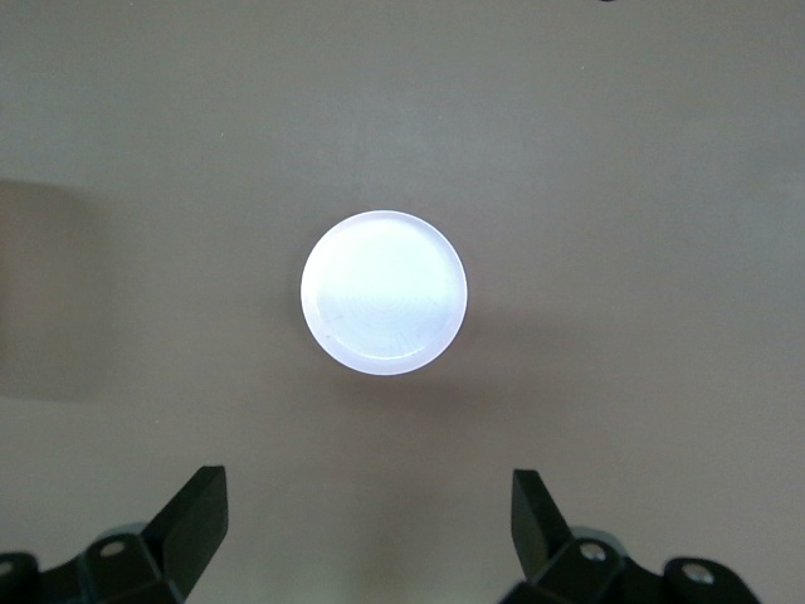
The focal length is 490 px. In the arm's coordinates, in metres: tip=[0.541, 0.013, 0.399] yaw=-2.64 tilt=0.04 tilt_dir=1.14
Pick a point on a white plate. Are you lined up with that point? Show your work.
White plate: at (384, 282)
Spot straight below the gripper: (403, 309)
Error right in the image ≈ -0.021 m
Error up in the image ≈ 0.031 m
Image right, in the arm's axes = (cos(yaw), sin(yaw)) = (cos(-2.64), sin(-2.64)) = (-0.877, -0.481)
Image up, in the arm's axes = (-sin(yaw), cos(yaw)) = (0.481, -0.877)
Move = error right · image right + error up · image up = -0.021 · (-0.877, -0.481) + 0.031 · (0.481, -0.877) = (0.033, -0.017) m
Goal = tip + move = (0.541, 0.013) + (0.033, -0.017) = (0.574, -0.004) m
Distance to move = √(0.033² + (-0.017)²) = 0.037 m
Lined up (within 0.02 m)? 0.037 ≥ 0.02, so no
